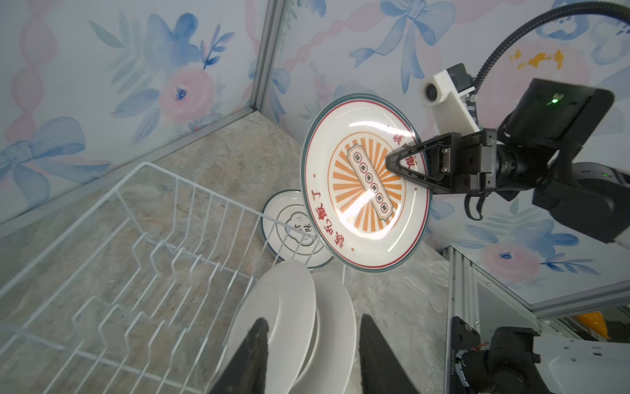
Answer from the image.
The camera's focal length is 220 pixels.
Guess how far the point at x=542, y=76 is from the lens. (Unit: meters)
0.391 meters
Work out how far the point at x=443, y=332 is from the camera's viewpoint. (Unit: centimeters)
48.6 centimeters
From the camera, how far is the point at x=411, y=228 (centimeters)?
26.2 centimeters
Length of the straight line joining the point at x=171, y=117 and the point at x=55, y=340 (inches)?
15.3 inches
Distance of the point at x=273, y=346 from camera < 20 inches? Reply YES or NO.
YES
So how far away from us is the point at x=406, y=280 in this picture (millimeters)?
527 millimeters
